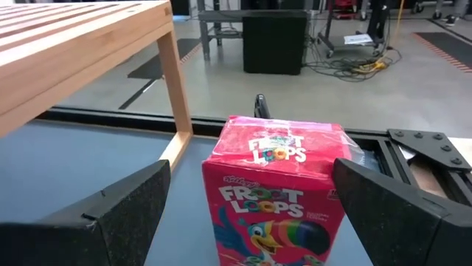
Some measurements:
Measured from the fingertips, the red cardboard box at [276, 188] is 1.3 centimetres away.
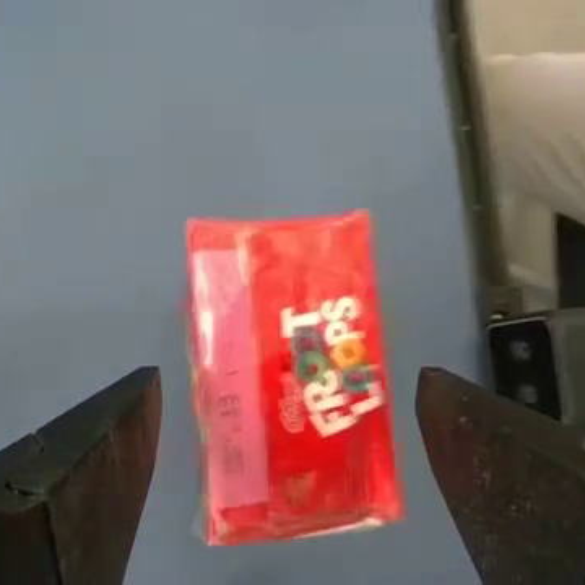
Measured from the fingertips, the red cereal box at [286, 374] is 0.4 centimetres away.
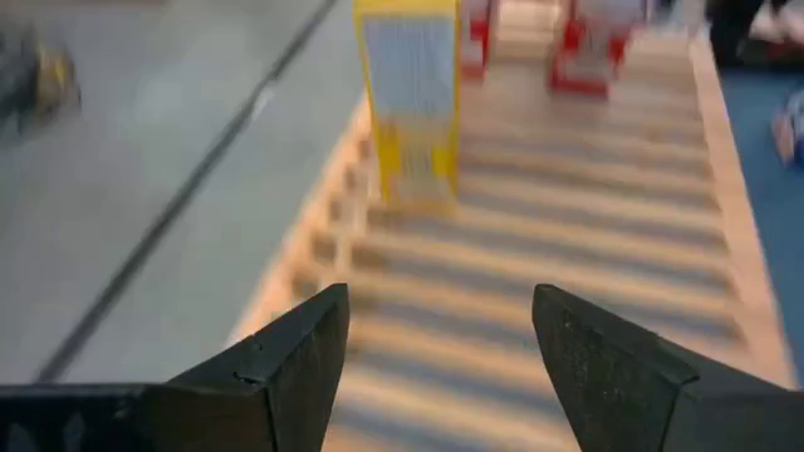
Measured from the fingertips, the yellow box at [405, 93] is 11.0 centimetres away.
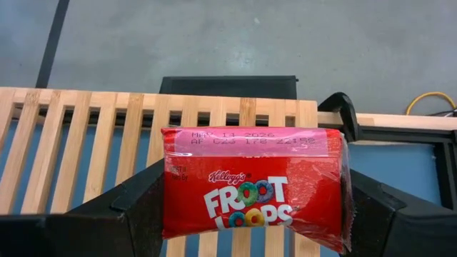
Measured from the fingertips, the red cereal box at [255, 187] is 2.7 centimetres away.
